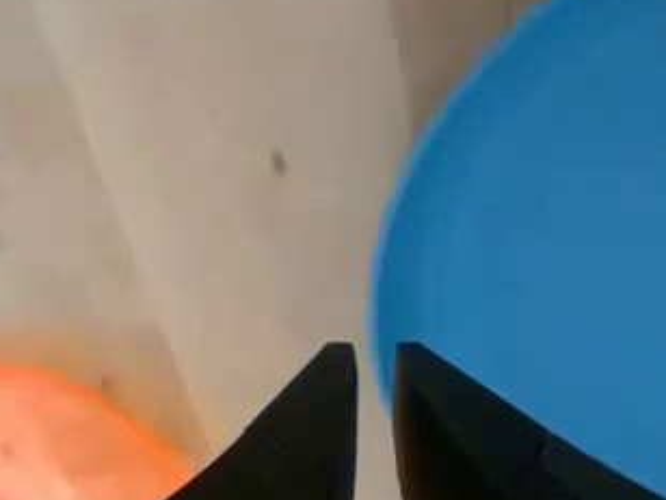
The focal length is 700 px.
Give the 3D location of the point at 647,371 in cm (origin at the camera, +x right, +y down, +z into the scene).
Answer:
(7.5, 2.9, 16.9)

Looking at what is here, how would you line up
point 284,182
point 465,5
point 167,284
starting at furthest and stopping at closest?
point 167,284 → point 284,182 → point 465,5

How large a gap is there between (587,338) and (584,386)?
0.59 inches

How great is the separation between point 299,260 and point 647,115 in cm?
8.9

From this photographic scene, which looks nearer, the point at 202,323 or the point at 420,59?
the point at 420,59

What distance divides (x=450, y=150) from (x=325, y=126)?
1.19 inches

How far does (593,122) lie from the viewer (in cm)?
14.2

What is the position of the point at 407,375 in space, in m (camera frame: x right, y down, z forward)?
(0.010, 0.017, 0.096)

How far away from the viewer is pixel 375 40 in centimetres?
14.9

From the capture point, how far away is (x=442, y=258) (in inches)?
6.53

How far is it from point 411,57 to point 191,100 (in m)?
0.05

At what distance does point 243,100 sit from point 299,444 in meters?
0.11

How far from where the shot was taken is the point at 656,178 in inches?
5.70

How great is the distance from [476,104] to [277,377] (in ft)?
0.35

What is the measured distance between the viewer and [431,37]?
146 mm

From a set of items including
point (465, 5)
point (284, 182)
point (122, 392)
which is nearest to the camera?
point (465, 5)

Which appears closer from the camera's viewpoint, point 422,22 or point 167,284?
point 422,22

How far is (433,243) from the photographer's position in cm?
16.4

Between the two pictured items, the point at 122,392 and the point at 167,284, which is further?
the point at 122,392

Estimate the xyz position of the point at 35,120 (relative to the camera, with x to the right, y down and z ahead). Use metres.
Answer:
(-0.078, -0.034, 0.180)

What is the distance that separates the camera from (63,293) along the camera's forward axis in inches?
8.49

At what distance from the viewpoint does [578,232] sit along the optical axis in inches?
6.08

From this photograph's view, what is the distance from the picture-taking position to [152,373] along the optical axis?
0.23 m
